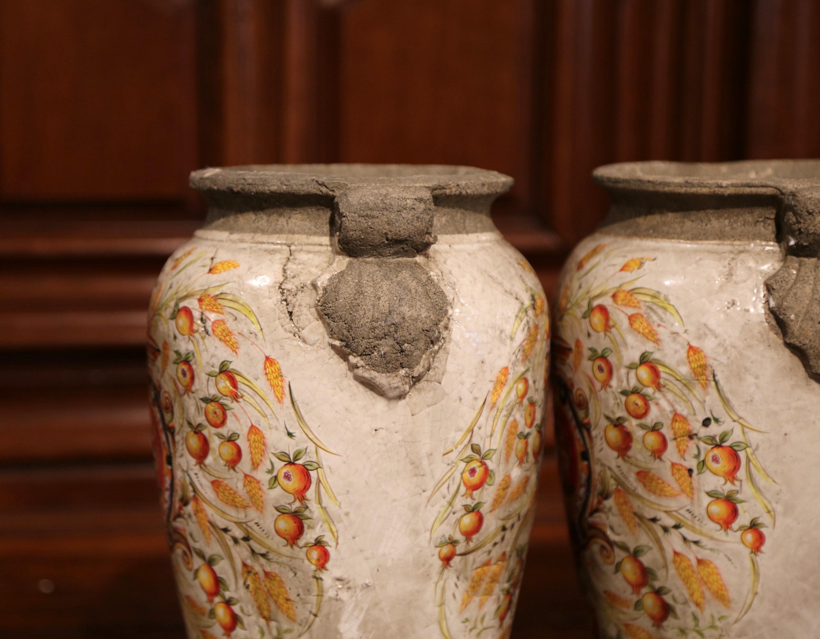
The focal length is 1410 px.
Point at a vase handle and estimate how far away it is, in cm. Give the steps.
Location: (385, 287)
Endpoints: (381, 187), (388, 395)
Span in the image = sqrt((388 - 381)^2 + (395 - 187)^2) = 208 px
Real span: about 9.1 cm
Depth = focal length * real span / span in the image = 1410 * 9.1 / 208 = 61.7 cm
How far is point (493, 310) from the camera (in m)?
0.64
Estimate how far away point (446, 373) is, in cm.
62.5
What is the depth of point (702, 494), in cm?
65.6
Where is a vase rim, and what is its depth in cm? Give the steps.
Location: (347, 178)
Endpoints: (190, 178), (512, 180)
Span in the image = sqrt((512 - 190)^2 + (180 - 178)^2) = 322 px
Real span: about 14.8 cm
Depth = focal length * real span / span in the image = 1410 * 14.8 / 322 = 64.8 cm
